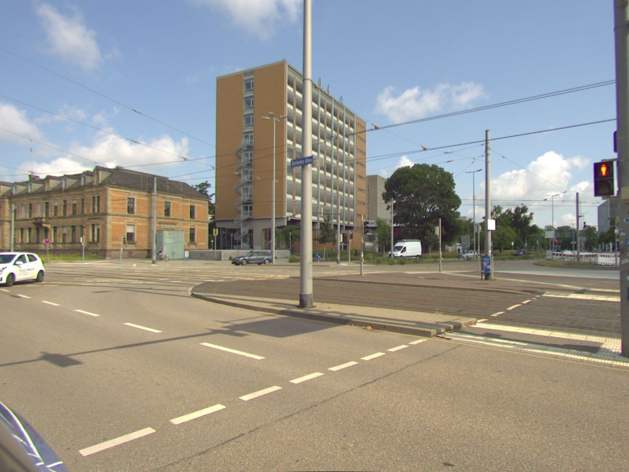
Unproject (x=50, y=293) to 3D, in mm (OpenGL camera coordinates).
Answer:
(-9515, -2015, -14687)

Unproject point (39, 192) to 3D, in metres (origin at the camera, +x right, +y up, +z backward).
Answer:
(-46.31, 7.15, -68.62)

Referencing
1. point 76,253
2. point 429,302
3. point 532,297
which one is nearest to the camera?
point 429,302

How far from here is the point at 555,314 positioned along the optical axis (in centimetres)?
988

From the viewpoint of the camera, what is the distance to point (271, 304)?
10.8m

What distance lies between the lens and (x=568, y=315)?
971 cm

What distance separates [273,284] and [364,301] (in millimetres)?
6693

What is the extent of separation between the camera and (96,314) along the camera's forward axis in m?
9.66

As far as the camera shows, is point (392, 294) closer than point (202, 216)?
Yes

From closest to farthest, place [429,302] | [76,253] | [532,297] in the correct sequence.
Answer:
[429,302] → [532,297] → [76,253]

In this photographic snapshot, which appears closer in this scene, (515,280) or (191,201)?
(515,280)

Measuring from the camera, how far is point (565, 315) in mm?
9770

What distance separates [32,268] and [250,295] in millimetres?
10826

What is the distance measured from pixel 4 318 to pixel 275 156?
7118 centimetres

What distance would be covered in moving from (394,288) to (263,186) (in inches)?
2588

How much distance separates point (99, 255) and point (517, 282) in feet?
184

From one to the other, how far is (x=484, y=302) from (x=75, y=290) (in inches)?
588

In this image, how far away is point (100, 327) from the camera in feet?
26.0

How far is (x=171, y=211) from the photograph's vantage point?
73936 millimetres

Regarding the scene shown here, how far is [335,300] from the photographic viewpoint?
1265cm

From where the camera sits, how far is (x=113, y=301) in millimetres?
12358

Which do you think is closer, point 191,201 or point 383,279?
point 383,279

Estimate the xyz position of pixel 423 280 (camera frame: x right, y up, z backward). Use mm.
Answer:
(5541, -2200, -19757)
